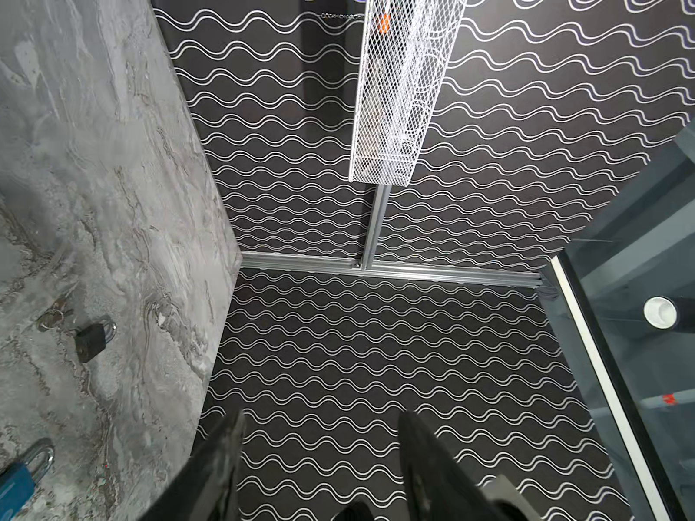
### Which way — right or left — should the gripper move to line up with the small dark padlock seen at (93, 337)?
left

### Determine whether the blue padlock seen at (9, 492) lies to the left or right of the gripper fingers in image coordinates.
left

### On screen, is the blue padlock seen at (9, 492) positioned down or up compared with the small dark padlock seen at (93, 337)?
down

